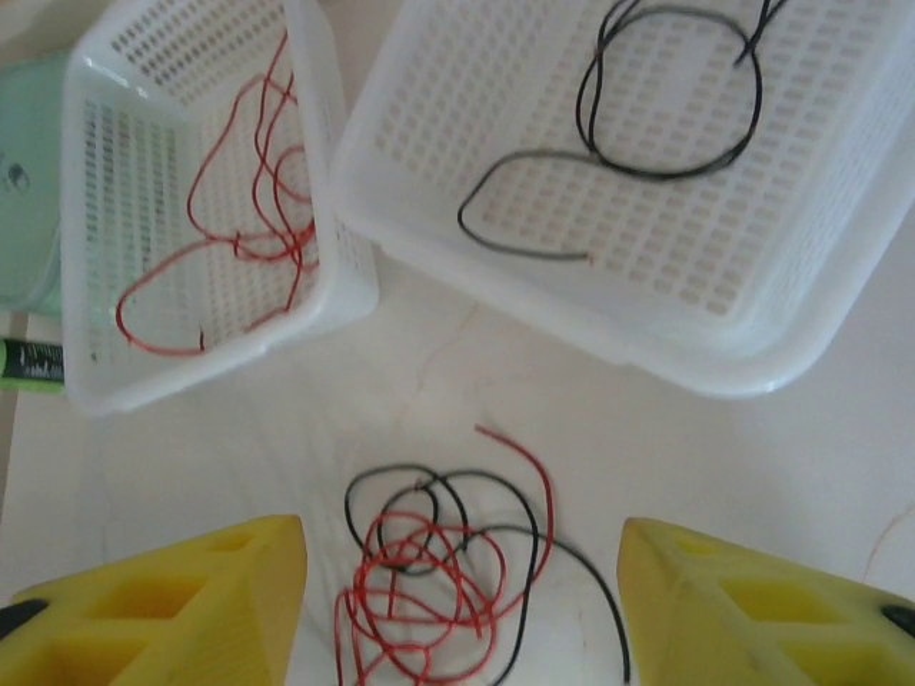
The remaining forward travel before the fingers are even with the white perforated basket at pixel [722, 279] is 22.4 centimeters.
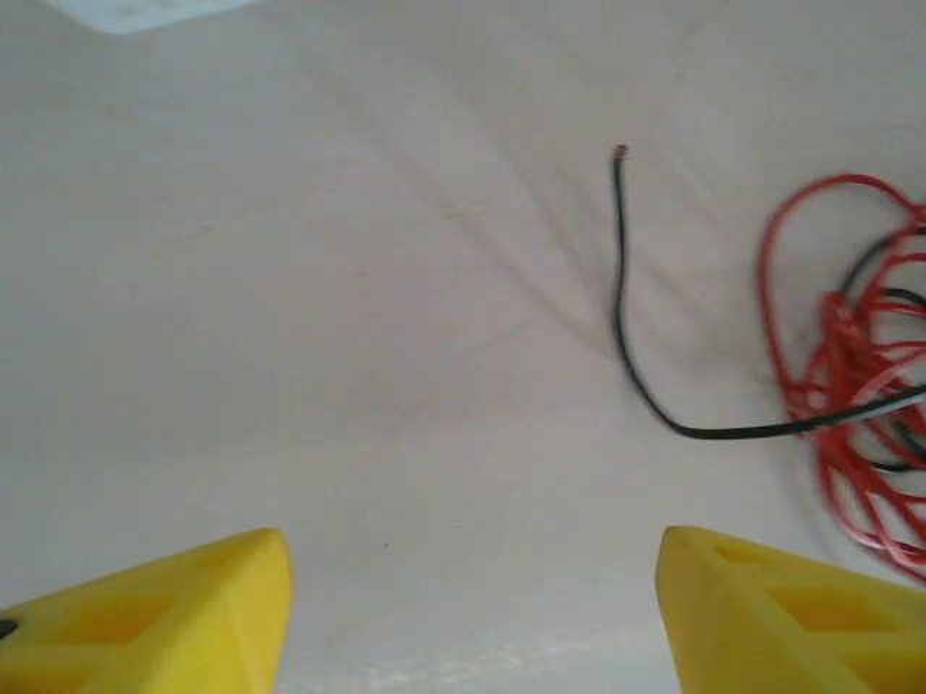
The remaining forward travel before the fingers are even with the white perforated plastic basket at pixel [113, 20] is 14.1 centimeters.
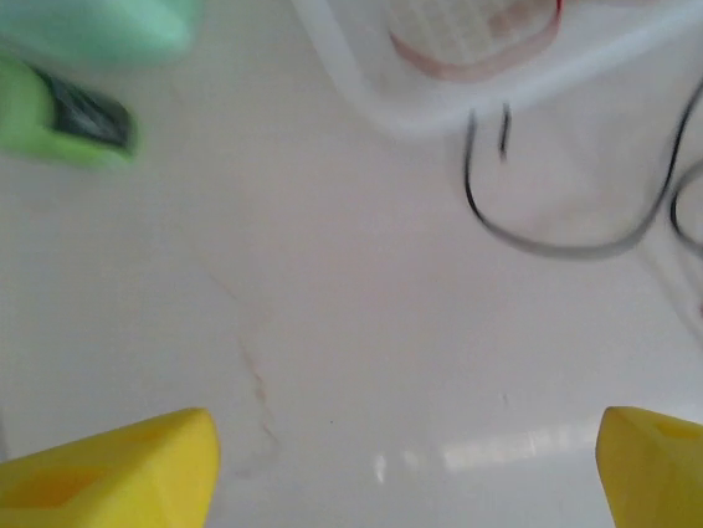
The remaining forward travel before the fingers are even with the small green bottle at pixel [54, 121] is 19.2 centimeters.
